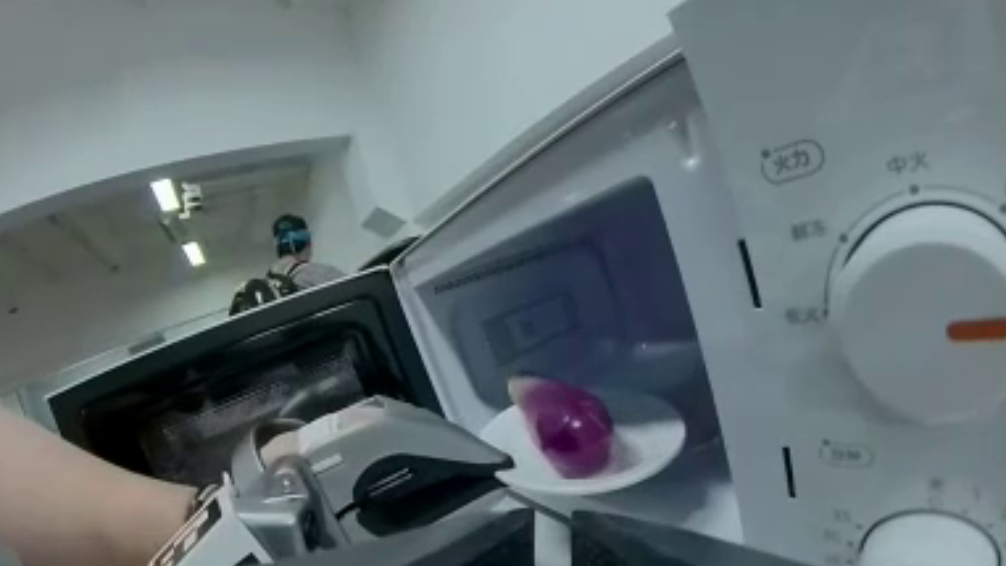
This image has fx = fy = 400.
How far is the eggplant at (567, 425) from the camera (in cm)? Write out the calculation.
Real size ≈ 4.4 cm
Edges: (536, 441), (605, 407)
Apparent size = √((605 - 536)² + (441 - 407)²) = 77 px
Depth = focal length × real size / apparent size = 400 × 4.4 / 77 = 22.9 cm
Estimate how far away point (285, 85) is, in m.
2.03
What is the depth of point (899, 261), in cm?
5.5
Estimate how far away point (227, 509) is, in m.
0.14
